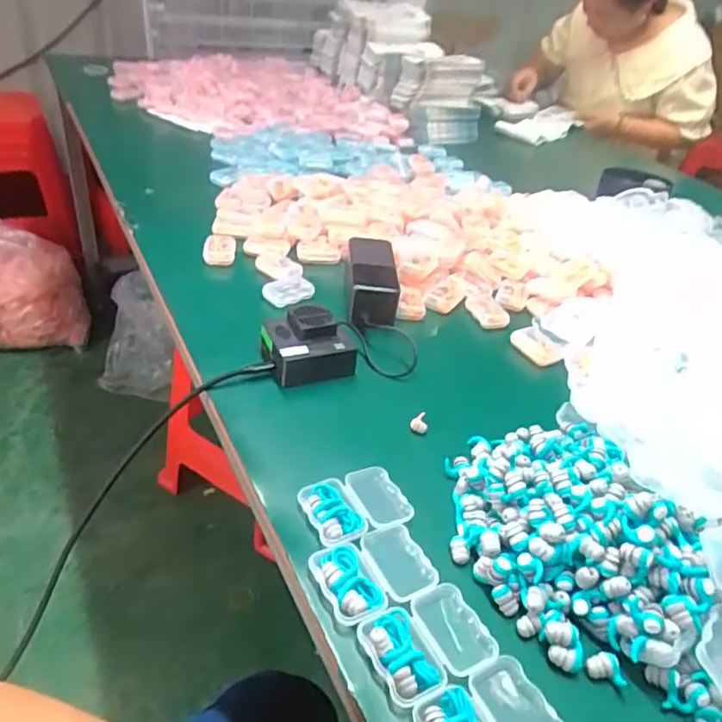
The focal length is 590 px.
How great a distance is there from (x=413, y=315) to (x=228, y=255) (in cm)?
24.4

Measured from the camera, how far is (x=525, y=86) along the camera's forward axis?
149.0 cm

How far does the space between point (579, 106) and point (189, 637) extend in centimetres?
149.8

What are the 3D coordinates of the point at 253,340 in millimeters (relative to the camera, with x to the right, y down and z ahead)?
(-110, -21, 609)

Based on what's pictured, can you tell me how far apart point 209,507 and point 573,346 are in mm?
947

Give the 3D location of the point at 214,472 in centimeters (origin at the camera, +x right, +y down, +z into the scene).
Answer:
(-31.5, 24.1, 128.2)

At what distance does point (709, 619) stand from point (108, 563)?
113.9 centimetres

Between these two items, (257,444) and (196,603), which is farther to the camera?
(196,603)

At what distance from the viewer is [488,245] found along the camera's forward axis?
79.3 centimetres

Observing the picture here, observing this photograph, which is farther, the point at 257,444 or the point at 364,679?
the point at 257,444

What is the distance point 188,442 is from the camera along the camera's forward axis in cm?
129.0

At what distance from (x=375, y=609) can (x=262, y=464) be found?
161 mm

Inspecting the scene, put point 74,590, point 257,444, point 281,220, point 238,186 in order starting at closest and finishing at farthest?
point 257,444 < point 281,220 < point 238,186 < point 74,590

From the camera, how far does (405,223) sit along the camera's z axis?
813 millimetres

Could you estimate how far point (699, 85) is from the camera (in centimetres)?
138.4

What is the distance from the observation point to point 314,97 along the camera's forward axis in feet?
4.066

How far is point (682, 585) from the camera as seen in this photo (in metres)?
0.380

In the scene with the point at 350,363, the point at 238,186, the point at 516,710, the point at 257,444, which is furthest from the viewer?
the point at 238,186

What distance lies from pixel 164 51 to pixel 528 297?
1525mm

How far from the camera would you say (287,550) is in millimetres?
411

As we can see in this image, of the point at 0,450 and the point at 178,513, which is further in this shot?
the point at 0,450

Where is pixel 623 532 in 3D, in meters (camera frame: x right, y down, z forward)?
(0.171, 0.112, 0.387)

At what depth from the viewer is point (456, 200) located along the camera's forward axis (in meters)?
0.876
